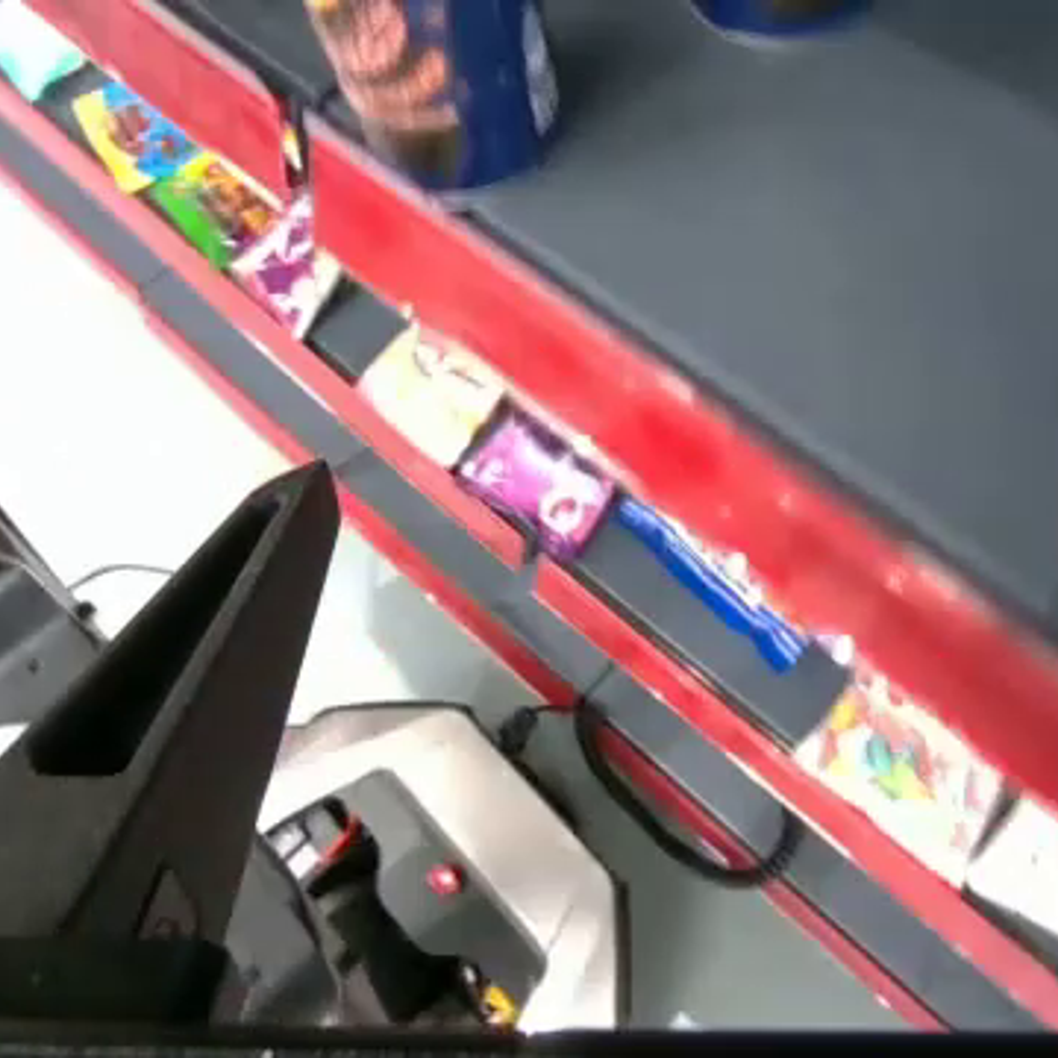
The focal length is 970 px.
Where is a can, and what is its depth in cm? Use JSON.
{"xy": [439, 60], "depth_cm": 24.8}
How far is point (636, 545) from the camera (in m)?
0.685
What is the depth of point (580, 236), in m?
0.290
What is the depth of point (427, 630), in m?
1.187
